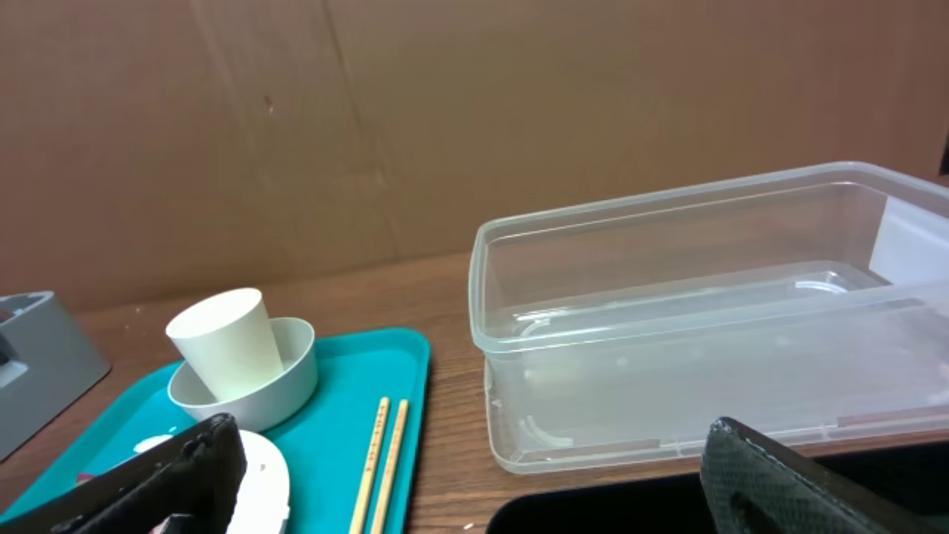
Report the depth value at the small white cup at pixel x=218, y=333. -> 0.370 m
Would the gripper have to move left or right to meet the small white cup at pixel x=218, y=333? -> Left
